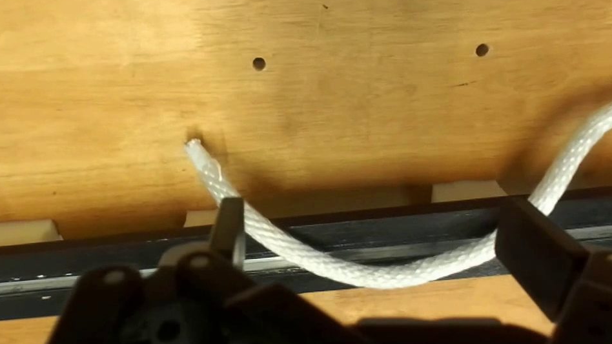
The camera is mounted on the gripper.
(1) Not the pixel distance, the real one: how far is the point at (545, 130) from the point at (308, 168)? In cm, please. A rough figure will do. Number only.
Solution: 18
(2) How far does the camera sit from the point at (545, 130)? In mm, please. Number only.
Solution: 373
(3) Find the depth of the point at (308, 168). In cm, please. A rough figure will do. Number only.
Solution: 38
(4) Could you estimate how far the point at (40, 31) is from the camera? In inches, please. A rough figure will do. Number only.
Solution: 12
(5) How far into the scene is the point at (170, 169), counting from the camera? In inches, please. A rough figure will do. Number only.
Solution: 15
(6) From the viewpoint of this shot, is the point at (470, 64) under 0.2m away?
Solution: No.
